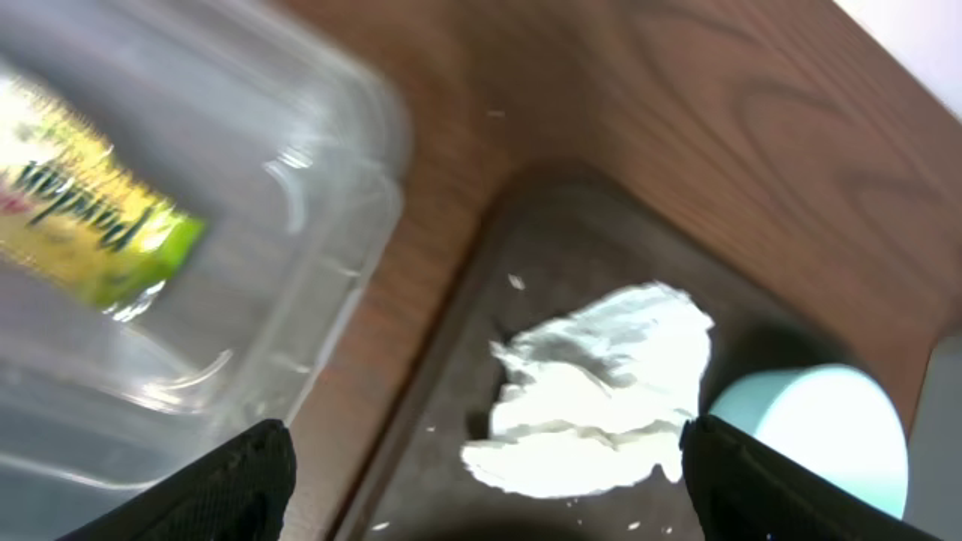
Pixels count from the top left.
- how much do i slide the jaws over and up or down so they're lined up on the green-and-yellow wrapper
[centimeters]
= 14.0 to the left, then 0.8 up
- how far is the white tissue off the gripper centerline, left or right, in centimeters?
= 5.5 to the right
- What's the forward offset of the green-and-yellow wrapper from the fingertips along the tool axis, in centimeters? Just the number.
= 9.1
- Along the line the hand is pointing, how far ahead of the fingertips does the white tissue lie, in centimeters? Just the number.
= 11.5
